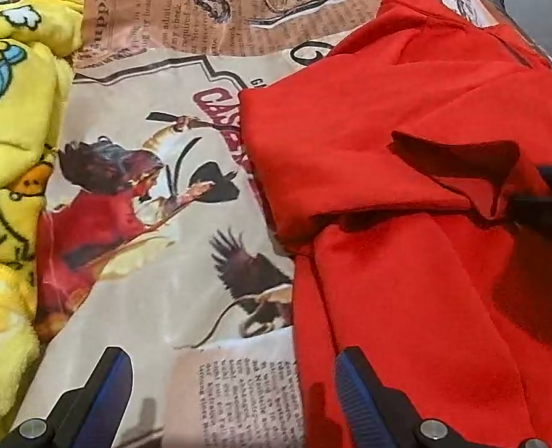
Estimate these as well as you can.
### Depth estimate for the surface at (360,262), please.
7.0 in

### How far into the scene is the surface at (451,142), counting from the camera?
8.0 in

### Find the depth of the point at (184,206).
10.0 in

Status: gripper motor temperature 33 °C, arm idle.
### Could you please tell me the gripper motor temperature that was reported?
33 °C

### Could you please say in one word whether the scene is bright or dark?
Bright

### Okay, the surface at (458,446) versus the large red jacket at (449,206): which one's closer to the camera?
the surface at (458,446)

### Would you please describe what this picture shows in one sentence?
A red garment lies on a fabric printed with figures, a bird and newspaper-style text, with yellow patterned fabric at the left and two dark gripper fingers at the bottom.

